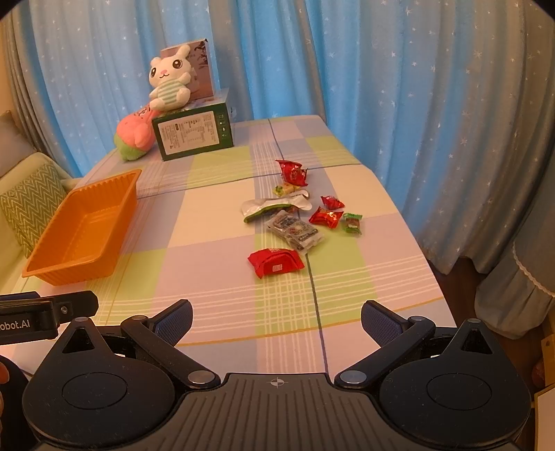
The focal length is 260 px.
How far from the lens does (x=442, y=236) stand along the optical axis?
1101 mm

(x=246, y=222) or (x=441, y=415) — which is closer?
(x=441, y=415)

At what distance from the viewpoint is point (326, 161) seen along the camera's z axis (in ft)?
1.812

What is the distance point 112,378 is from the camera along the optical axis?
0.160 ft

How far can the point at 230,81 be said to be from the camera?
0.756 m

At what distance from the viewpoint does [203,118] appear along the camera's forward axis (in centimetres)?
59.1

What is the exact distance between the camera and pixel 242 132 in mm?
734

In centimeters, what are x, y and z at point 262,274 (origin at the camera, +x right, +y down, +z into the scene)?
(-1.7, 4.3, 32.9)

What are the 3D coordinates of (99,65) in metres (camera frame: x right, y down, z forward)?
(-0.802, -0.799, 0.771)

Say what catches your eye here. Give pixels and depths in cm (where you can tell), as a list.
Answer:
- clear packet (297, 231)
- silver-green pouch (269, 207): 41.3 cm

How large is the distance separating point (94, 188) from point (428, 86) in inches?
42.28

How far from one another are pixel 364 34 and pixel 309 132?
1.419 feet

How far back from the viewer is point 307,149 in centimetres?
60.6

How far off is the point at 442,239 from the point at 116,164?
4.675ft

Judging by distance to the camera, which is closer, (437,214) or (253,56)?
(253,56)

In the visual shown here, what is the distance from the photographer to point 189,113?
578 mm

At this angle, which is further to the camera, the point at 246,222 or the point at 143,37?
the point at 143,37

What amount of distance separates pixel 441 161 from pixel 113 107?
1478 millimetres
